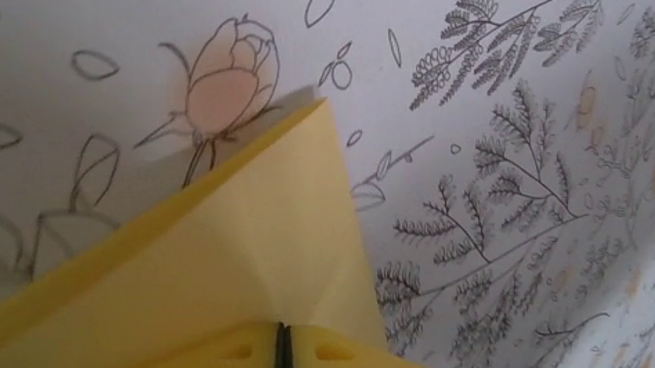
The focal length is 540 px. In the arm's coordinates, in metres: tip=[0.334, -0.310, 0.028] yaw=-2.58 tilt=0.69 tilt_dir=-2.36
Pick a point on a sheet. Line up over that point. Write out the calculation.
Sheet: pixel (228, 234)
Spot straight below the gripper: (250, 321)
Offset right in the picture ≈ -0.006 m
Offset up in the picture ≈ 0.022 m
Picture right, in the arm's axes = (cos(yaw), sin(yaw)) = (cos(-2.58), sin(-2.58)) = (-0.846, -0.533)
Picture up, in the arm's axes = (-sin(yaw), cos(yaw)) = (0.533, -0.846)
Move = offset right × picture right + offset up × picture up = -0.006 × (-0.846, -0.533) + 0.022 × (0.533, -0.846) = (0.017, -0.015) m
New position = tip + move = (0.334, -0.310) + (0.017, -0.015) = (0.351, -0.325) m
Length of the move = √(0.017² + (-0.015)²) = 0.023 m
Already lined up (within 0.02 m)? 0.023 ≥ 0.02, so no
